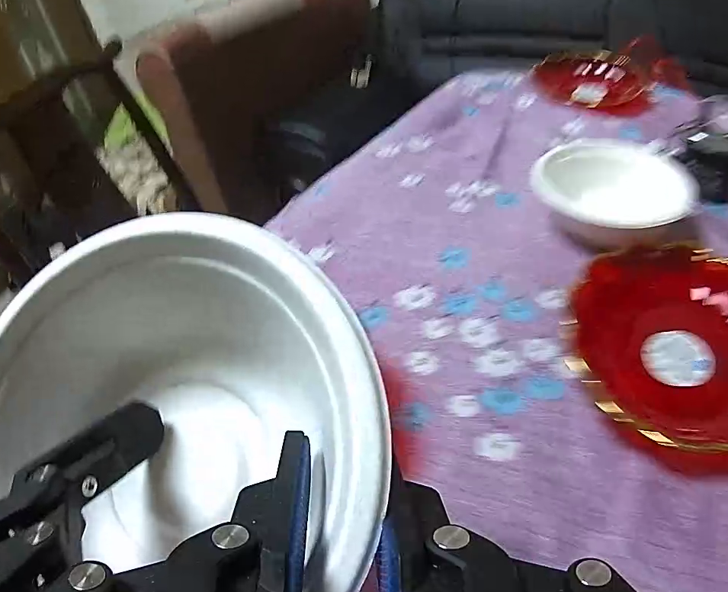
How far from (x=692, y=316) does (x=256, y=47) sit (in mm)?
1386

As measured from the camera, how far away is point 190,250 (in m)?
0.13

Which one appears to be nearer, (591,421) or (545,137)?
(591,421)

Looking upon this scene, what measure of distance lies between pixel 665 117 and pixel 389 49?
123.8 cm

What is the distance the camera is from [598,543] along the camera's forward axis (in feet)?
0.59

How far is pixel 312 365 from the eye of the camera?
11.5 centimetres

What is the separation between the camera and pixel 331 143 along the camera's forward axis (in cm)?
129.1

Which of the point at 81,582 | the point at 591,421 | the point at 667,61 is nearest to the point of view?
the point at 81,582

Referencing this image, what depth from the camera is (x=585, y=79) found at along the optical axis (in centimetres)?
56.3

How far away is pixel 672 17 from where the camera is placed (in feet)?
3.12

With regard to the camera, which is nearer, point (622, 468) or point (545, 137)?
point (622, 468)

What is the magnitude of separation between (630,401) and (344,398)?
20.7 cm

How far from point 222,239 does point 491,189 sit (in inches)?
13.62

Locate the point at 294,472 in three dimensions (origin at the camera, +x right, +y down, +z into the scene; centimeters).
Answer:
(-1.4, 3.7, 9.3)

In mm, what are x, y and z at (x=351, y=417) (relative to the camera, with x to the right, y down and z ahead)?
(-2, 24, 91)

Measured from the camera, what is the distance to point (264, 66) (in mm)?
1320

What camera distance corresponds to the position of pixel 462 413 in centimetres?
25.6
